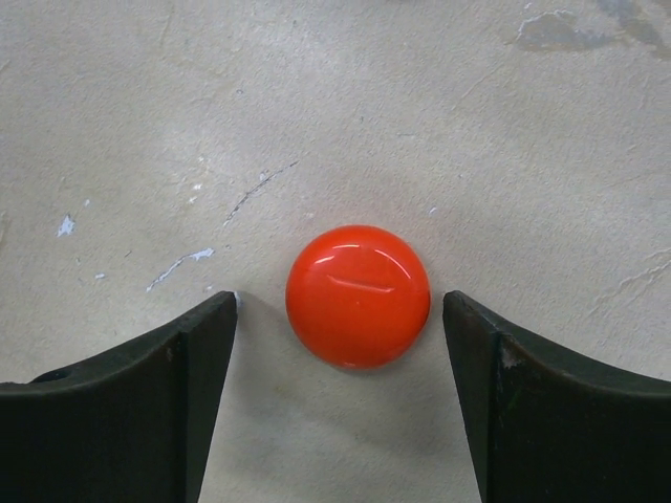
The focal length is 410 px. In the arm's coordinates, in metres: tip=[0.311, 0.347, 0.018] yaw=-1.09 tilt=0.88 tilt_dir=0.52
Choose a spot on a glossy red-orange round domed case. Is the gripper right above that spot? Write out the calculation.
Glossy red-orange round domed case: at (358, 297)
Where the gripper would land: (339, 300)
Offset right in the picture ≈ 0.007 m
Offset up in the picture ≈ 0.002 m
Picture right, in the arm's axes = (cos(yaw), sin(yaw)) = (cos(-1.09), sin(-1.09)) = (0.462, -0.887)
Picture up, in the arm's axes = (-sin(yaw), cos(yaw)) = (0.887, 0.462)
Move = offset right · picture right + offset up · picture up = 0.007 · (0.462, -0.887) + 0.002 · (0.887, 0.462) = (0.005, -0.005) m
New position = tip + move = (0.311, 0.347) + (0.005, -0.005) = (0.316, 0.342) m
Distance to move = √(0.005² + (-0.005)²) = 0.007 m
Lined up (within 0.02 m)? 0.007 < 0.02, so yes
